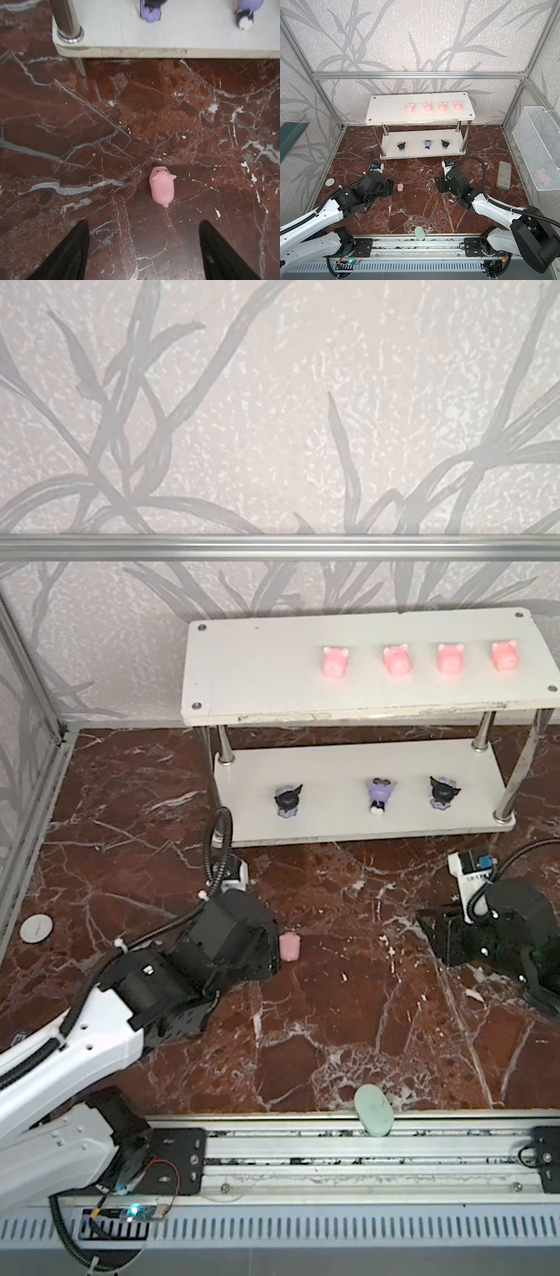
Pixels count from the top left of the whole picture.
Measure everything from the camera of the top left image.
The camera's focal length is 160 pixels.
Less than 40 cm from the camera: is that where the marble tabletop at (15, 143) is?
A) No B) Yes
B

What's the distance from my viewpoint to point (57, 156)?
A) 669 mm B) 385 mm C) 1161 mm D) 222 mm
D

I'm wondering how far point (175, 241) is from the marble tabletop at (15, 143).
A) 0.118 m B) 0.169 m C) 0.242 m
C

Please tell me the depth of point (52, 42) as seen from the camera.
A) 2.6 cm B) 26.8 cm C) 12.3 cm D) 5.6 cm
B

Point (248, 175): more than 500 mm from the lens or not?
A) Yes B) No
B

